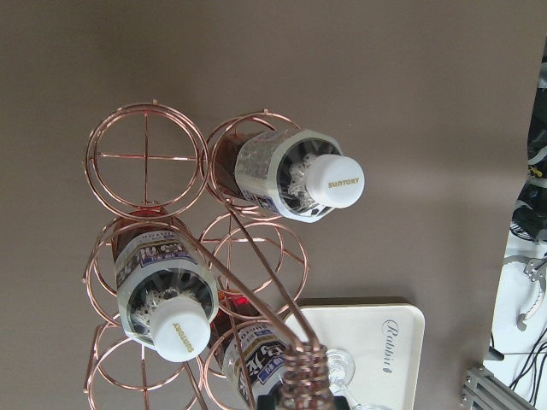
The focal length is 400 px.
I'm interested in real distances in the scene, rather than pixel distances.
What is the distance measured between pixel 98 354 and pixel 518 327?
777mm

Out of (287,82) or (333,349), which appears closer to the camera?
(287,82)

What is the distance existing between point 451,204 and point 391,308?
180mm

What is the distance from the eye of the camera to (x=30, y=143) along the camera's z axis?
44.5 cm

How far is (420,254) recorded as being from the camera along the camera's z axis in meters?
0.593

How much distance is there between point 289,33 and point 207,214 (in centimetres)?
24.8

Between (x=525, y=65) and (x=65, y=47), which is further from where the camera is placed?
(x=525, y=65)

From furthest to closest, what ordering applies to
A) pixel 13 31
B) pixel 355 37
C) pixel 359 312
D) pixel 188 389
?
pixel 359 312 > pixel 188 389 > pixel 355 37 > pixel 13 31

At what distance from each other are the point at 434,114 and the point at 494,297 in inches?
12.47

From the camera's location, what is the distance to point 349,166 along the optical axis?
0.245 metres

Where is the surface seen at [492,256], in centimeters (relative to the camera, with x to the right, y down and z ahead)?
(34.4, 7.8, 62.5)

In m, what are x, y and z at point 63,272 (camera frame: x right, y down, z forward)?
(-0.254, 0.079, 0.479)

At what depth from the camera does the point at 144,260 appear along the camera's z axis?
0.896ft

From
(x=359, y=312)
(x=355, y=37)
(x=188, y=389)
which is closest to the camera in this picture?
(x=355, y=37)

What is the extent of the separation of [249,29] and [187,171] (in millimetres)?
187

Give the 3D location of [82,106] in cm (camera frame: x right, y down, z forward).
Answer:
(-21.7, -11.5, 45.1)

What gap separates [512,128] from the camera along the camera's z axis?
1.940 feet

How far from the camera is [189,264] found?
271mm

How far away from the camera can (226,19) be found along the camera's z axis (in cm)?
47.1

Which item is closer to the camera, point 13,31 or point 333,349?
point 13,31

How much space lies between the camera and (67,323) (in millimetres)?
491

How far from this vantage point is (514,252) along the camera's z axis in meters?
0.754

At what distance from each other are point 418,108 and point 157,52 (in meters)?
0.349
